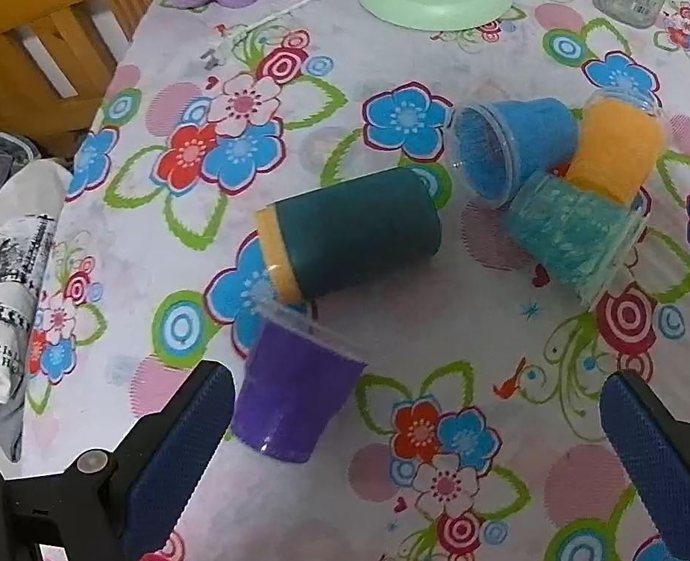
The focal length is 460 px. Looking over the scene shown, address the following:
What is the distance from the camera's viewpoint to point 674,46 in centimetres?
36.4

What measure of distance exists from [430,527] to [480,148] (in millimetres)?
269

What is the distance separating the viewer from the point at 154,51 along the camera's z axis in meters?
0.44

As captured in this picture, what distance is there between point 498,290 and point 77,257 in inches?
13.62

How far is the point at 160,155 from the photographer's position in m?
0.38

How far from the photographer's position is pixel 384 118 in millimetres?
363

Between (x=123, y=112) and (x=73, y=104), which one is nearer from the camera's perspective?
(x=123, y=112)

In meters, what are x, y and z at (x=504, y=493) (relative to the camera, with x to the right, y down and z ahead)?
(0.096, 0.138, 0.257)

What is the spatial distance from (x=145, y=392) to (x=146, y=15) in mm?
446

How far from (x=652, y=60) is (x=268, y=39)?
40.6cm

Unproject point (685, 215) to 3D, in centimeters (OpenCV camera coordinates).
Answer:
(27.9, -4.9, 30.0)

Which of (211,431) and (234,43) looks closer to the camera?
(211,431)

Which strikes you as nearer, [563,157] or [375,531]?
[375,531]

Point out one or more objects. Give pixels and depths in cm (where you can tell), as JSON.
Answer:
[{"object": "purple cup", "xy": [291, 392], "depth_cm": 23.7}, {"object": "flowered tablecloth", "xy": [470, 462], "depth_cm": 26.7}, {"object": "orange cup", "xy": [615, 153], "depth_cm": 26.7}, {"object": "blue cup", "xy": [511, 149], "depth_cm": 26.5}, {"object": "wooden chair", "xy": [1, 79]}, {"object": "green cup", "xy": [574, 231], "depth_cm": 24.9}]

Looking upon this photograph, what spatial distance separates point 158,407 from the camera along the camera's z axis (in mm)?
302

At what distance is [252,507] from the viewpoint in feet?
0.90

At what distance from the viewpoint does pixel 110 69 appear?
2.055 feet

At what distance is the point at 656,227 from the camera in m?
0.30
